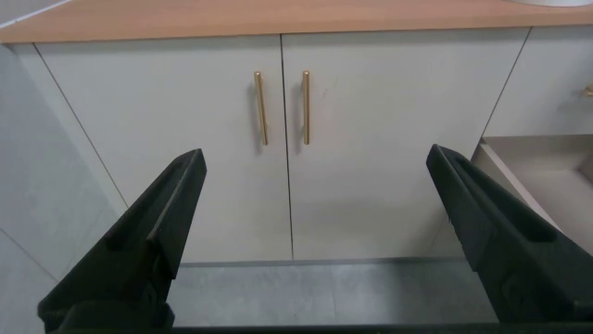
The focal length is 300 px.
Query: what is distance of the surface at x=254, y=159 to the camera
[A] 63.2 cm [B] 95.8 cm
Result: [A] 63.2 cm
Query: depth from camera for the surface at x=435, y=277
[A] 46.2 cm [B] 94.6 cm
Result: [B] 94.6 cm
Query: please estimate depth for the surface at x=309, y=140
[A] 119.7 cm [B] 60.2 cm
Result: [B] 60.2 cm
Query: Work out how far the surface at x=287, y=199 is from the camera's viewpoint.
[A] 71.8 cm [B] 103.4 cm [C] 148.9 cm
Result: [A] 71.8 cm
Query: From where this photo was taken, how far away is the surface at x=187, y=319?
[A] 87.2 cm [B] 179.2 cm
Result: [A] 87.2 cm
